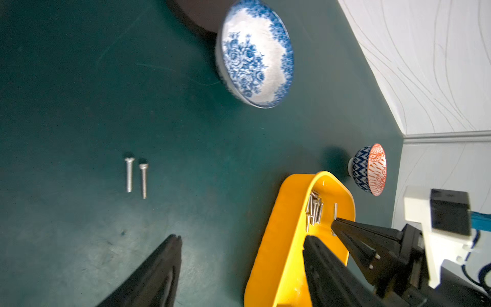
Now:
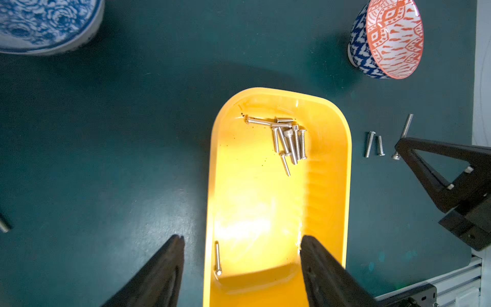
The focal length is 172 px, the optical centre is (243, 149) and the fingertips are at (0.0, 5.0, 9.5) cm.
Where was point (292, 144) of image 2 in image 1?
[315, 210]
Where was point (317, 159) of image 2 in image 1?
[325, 226]
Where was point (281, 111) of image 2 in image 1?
[318, 187]
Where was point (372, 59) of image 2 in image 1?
[366, 178]
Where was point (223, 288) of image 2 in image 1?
out of view
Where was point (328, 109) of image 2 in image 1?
[349, 197]
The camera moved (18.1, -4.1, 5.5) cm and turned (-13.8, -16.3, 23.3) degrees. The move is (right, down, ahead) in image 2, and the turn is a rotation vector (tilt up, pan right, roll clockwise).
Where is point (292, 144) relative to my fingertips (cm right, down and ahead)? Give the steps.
In image 1: (315, 210)
Lens distortion: small
Without the rotation = (315, 210) rotated by (13.8, 16.3, -23.3) degrees = (391, 126)
Shift in x = 391 - 292 = 99 px
Pixels from centre = 391 - 243 = 148 px
Depth = (focal length * move right - pixels from centre * move ahead) / shift = (172 * 18.1 - 148 * 5.5) / 99 = (3113.2 - 814) / 99 = 2299.2 / 99 = 23.2 cm
Right of the camera = (x - centre x) * depth / focal length = (292 - 243) * 23.2 / 172 = 6.6 cm
Down from the camera = (y - centre y) * depth / focal length = (144 - 149) * 23.2 / 172 = -0.7 cm
Offset = (right, down, depth) - fingertips = (6.6, -0.7, 23.2) - (0.0, 5.0, 9.5) = (6.6, -5.7, 13.7) cm
Between the fingers? no
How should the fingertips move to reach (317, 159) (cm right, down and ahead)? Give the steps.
In image 1: (325, 226)
Lens distortion: small
Without the rotation = (325, 226) rotated by (13.8, 16.3, -23.3) degrees = (409, 138)
Shift in x = 409 - 317 = 92 px
Pixels from centre = 409 - 243 = 166 px
Depth = (focal length * move right - pixels from centre * move ahead) / shift = (172 * 18.1 - 166 * 5.5) / 92 = (3113.2 - 913) / 92 = 2200.2 / 92 = 23.9 cm
Right of the camera = (x - centre x) * depth / focal length = (317 - 243) * 23.9 / 172 = 10.3 cm
Down from the camera = (y - centre y) * depth / focal length = (159 - 149) * 23.9 / 172 = 1.4 cm
Offset = (right, down, depth) - fingertips = (10.3, 1.4, 23.9) - (0.0, 5.0, 9.5) = (10.3, -3.6, 14.4) cm
Between the fingers? no
